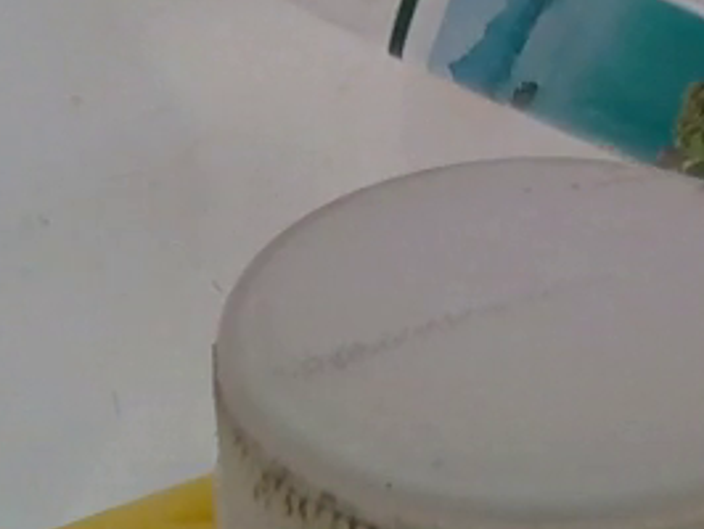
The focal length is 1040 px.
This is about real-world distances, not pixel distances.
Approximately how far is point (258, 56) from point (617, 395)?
5.40 inches

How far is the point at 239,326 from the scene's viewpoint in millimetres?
69

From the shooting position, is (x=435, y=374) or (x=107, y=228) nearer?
(x=435, y=374)

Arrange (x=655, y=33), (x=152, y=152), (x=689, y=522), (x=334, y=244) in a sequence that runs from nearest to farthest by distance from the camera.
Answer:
(x=689, y=522) → (x=334, y=244) → (x=655, y=33) → (x=152, y=152)

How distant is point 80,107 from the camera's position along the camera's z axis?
19.5 centimetres

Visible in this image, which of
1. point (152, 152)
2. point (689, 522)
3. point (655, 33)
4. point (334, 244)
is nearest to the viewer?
point (689, 522)

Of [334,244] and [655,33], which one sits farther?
[655,33]

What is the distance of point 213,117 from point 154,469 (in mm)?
71

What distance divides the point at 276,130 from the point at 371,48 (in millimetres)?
23

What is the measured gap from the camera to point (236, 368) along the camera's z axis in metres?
0.066

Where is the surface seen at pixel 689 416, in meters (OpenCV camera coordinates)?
(0.019, 0.009, 0.058)

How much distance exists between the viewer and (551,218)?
0.244 ft

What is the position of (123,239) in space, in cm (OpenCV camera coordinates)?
(-4.1, -0.5, 20.2)

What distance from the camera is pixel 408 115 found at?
18.4 centimetres

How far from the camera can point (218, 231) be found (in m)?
0.198

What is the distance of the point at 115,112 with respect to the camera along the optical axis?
0.194 metres

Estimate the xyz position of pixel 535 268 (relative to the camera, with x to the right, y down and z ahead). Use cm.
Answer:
(1.2, 0.0, 7.0)

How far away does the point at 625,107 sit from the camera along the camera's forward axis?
0.128 metres

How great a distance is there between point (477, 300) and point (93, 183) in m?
0.143

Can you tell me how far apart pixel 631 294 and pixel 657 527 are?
0.018 m

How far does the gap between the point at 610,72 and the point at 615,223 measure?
0.056 metres

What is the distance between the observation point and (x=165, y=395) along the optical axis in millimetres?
211

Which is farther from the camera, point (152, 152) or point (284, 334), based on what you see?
point (152, 152)
